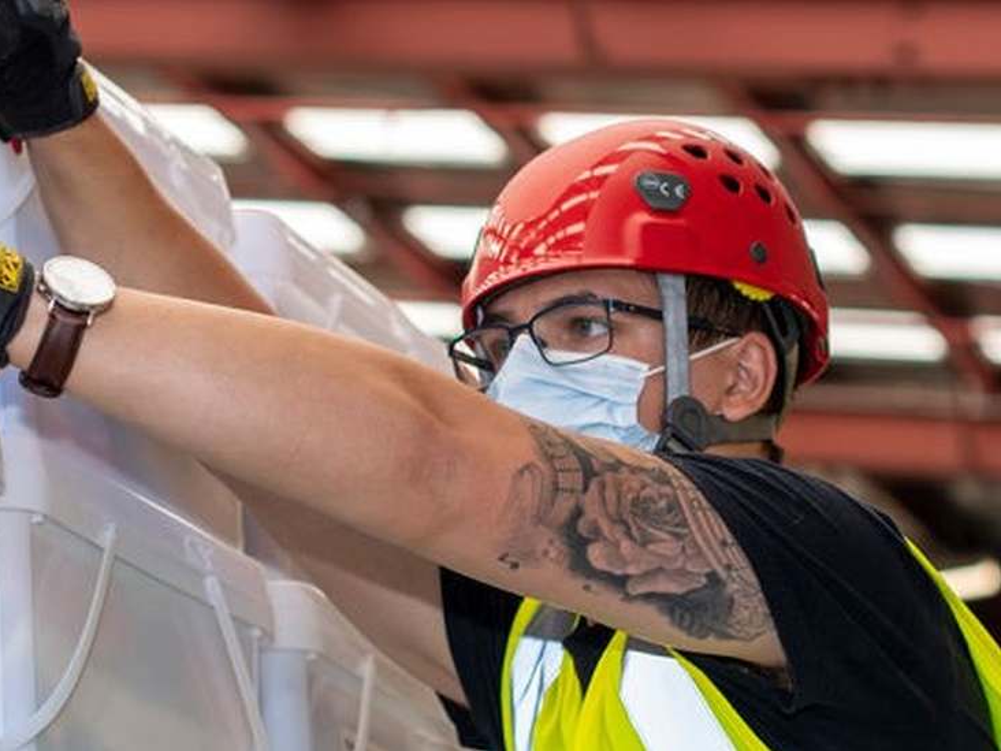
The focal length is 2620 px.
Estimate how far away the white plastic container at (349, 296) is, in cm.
388.9
